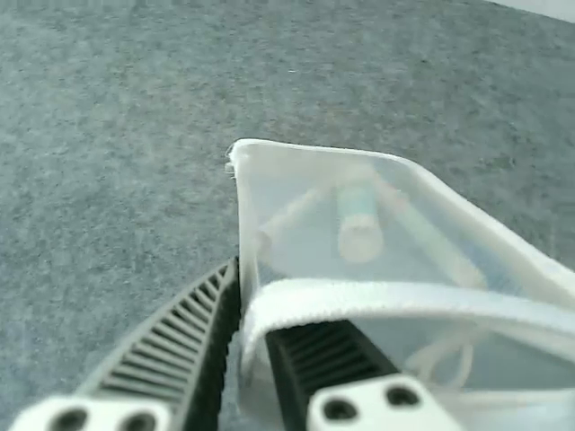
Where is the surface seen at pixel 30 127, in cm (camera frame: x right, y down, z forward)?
(-19.4, -6.8, 30.8)

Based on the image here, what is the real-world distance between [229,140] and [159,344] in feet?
0.774

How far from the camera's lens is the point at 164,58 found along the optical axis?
35.0 centimetres

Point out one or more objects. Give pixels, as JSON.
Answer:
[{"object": "pouch", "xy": [377, 233]}]

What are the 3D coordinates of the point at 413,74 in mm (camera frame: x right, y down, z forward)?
(110, -124, 352)

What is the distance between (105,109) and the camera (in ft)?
1.052

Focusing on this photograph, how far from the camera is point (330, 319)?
0.098 m

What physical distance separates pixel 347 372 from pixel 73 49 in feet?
1.227

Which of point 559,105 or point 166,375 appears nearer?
point 166,375

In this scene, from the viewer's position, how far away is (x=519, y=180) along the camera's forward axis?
1.000ft

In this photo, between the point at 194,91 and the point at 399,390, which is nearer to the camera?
the point at 399,390

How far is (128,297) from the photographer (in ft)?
0.819

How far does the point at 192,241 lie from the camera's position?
26.9cm

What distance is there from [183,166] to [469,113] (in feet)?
0.767

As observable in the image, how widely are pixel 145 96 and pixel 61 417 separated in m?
0.301

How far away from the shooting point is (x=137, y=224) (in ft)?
0.895

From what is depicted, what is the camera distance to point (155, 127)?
0.314m

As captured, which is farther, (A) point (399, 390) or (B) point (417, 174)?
(B) point (417, 174)
